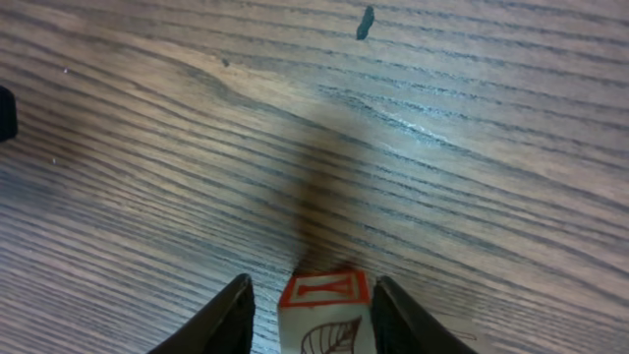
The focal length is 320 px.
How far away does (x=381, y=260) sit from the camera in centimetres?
12.5

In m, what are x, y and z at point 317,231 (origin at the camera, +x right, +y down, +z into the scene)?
(0.002, 0.022, 0.127)

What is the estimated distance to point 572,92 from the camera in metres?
0.117

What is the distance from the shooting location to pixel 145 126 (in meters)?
0.131

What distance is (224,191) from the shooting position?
0.424 feet

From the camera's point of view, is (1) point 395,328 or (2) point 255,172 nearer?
(1) point 395,328

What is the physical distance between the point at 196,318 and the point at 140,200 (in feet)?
0.272

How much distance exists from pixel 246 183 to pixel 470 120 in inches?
3.55

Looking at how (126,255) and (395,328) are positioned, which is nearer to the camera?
(395,328)

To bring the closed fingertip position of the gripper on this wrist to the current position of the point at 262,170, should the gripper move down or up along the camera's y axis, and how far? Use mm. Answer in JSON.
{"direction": "up", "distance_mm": 37}

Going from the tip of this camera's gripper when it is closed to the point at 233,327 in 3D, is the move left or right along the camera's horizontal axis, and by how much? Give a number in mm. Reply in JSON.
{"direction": "left", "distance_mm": 18}

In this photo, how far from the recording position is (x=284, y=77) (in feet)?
0.413

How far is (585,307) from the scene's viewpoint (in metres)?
0.119

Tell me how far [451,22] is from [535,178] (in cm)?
6.7

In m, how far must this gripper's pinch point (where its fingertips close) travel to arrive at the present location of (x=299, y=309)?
0.006

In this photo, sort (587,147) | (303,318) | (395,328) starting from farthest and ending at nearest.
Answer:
(587,147), (303,318), (395,328)

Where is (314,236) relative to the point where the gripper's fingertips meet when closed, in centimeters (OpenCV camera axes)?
(0.1, -1.1, 3.2)

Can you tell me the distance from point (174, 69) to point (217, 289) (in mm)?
92

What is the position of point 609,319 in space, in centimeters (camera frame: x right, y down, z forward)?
(11.1, 5.4, 11.9)

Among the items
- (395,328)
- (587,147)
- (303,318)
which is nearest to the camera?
(395,328)

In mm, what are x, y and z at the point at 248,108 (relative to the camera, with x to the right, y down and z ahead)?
(-25, -27, 127)

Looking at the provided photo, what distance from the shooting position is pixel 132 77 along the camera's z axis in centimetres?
13.1

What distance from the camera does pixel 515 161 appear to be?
12.0cm

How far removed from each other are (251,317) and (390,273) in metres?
0.059

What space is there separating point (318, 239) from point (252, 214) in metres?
0.029

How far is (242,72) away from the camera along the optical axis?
0.417ft
